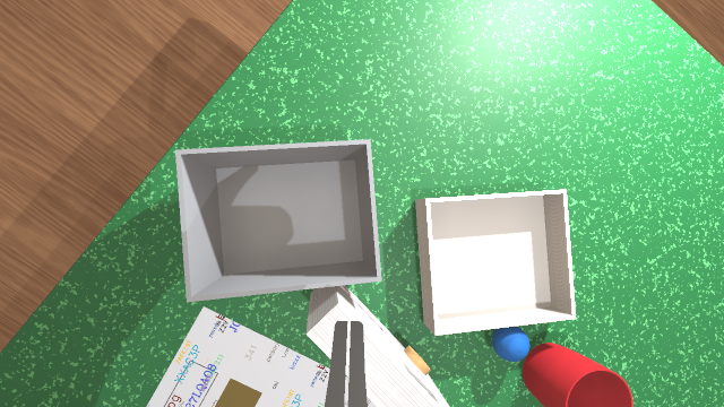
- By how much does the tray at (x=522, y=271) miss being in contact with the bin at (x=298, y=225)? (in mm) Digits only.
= 63
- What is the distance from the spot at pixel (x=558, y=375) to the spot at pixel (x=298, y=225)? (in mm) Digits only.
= 319
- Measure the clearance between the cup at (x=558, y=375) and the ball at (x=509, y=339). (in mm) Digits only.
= 20
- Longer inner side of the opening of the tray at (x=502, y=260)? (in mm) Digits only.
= 155
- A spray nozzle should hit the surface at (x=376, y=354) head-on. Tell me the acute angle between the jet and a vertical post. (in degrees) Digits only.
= 0
